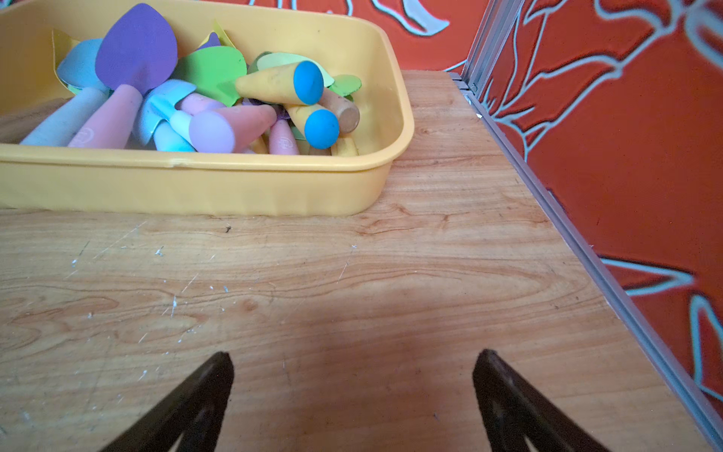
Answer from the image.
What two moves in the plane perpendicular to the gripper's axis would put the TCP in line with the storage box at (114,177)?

Left by 5.7 inches; up by 1.6 inches.

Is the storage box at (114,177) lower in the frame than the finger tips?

No.

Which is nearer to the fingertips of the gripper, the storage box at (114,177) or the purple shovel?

The storage box.

